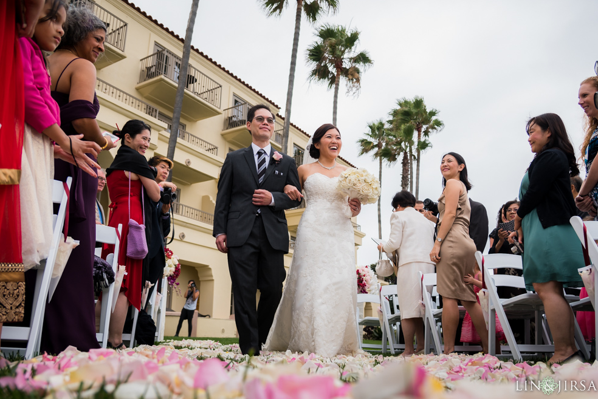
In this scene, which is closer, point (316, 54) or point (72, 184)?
point (72, 184)

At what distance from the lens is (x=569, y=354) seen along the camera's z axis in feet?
10.5

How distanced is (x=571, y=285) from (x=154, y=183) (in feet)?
13.6

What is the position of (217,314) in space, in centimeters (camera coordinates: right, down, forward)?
(-393, 552, 2019)

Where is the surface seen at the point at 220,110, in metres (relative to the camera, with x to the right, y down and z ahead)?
(-4.28, -4.86, 22.99)

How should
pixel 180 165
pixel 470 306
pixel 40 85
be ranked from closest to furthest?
pixel 40 85 < pixel 470 306 < pixel 180 165

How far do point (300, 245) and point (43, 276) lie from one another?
2.83m

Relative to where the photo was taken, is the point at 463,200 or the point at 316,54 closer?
the point at 463,200

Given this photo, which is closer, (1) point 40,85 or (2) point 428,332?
(1) point 40,85

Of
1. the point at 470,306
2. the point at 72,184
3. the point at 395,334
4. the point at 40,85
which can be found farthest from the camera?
the point at 395,334

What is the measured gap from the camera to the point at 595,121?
167 inches

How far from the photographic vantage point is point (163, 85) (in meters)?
20.1

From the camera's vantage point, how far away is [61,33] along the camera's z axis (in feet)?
8.72

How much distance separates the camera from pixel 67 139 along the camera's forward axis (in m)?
2.56

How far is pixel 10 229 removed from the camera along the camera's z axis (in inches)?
82.0

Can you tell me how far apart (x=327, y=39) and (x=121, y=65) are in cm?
1047

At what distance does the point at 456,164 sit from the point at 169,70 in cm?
1846

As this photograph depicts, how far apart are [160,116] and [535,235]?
2063cm

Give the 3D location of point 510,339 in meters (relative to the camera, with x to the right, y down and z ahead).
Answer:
(1.97, 1.30, 3.90)

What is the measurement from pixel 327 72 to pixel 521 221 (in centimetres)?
2033

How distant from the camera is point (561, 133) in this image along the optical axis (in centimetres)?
388

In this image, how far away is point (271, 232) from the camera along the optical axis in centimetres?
422

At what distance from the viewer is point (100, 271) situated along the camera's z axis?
3773mm
